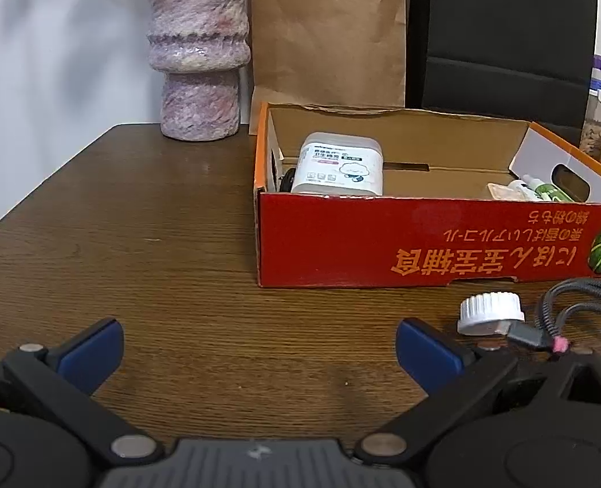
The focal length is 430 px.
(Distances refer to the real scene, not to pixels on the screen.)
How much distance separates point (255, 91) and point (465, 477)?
0.58 m

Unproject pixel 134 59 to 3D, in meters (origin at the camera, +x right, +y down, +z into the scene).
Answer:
(-0.258, -0.290, 0.593)

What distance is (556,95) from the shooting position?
49.2cm

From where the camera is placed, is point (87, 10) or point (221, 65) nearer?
point (221, 65)

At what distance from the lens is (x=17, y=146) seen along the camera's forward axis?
0.67 metres

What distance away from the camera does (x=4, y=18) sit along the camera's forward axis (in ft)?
1.76

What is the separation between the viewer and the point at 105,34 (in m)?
0.57

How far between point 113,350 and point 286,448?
0.08m

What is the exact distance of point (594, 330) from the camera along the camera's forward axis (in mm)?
255

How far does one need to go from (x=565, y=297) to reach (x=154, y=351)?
0.963 feet

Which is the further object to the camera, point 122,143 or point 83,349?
point 122,143

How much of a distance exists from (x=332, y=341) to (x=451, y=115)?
1.101 feet

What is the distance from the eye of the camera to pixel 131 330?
24.5 centimetres

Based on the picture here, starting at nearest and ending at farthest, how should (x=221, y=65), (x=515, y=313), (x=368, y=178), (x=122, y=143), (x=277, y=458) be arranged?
(x=277, y=458)
(x=515, y=313)
(x=368, y=178)
(x=221, y=65)
(x=122, y=143)

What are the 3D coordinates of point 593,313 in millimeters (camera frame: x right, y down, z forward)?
(227, 57, 270)

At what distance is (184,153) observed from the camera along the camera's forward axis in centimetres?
50.4

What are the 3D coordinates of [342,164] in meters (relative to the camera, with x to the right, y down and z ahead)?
(0.031, -0.057, 0.308)

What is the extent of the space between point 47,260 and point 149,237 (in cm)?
8.8

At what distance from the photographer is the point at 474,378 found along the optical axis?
85mm

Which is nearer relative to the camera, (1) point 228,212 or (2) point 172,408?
(2) point 172,408

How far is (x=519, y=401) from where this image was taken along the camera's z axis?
0.289 ft

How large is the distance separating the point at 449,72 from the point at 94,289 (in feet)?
1.53

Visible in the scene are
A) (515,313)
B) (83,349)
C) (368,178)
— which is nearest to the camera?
(83,349)
